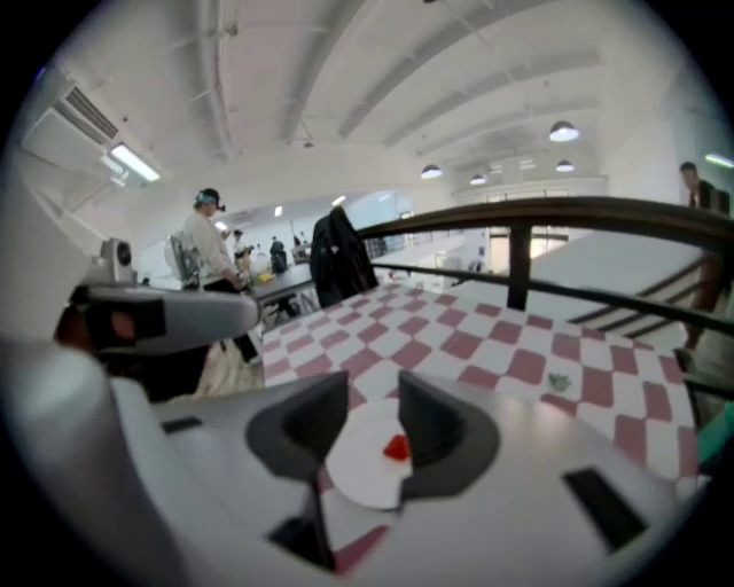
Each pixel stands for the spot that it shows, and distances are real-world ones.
1. Could you work out the distance between point (x=368, y=449) and point (x=323, y=365)?
They're about 21.2 cm apart.
2. Is point (x=424, y=300) or is point (x=366, y=413) the farther one from the camera?
Point (x=424, y=300) is farther.
3. Range to point (x=369, y=291)?
The depth is 74.8 cm.
4. Which is the more distant of point (x=323, y=365) and point (x=406, y=306)?
Point (x=406, y=306) is more distant.
5. Tell me how far it is between point (x=424, y=300) and point (x=366, y=413).
40.6 cm
6. Camera distance of point (x=263, y=158)?
That's 294.5 cm.
7. Find the depth of point (x=368, y=449).
Roughly 17.9 cm from the viewpoint.
